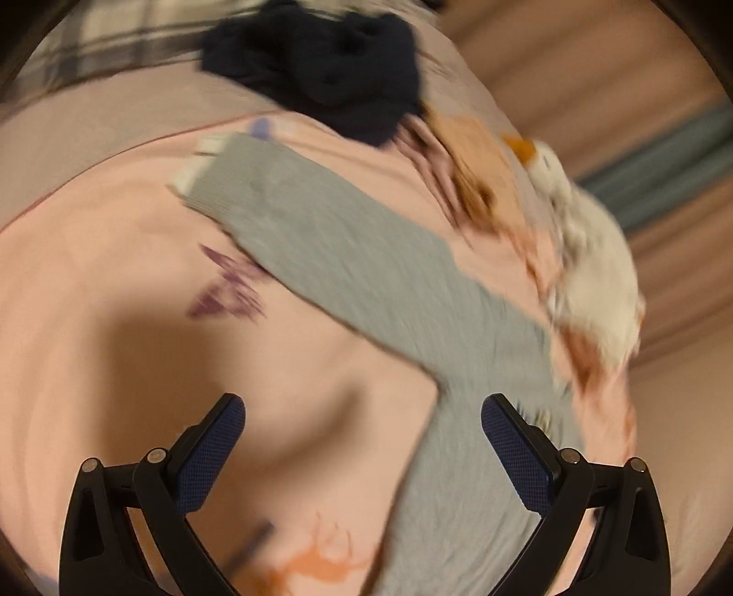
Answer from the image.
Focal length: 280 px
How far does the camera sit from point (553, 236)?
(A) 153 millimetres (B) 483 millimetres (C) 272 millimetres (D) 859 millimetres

(B)

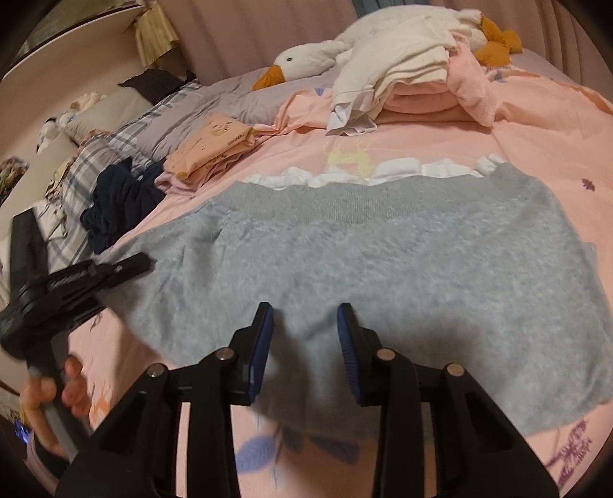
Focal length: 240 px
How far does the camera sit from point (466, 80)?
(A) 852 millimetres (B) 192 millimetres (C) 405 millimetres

(B)

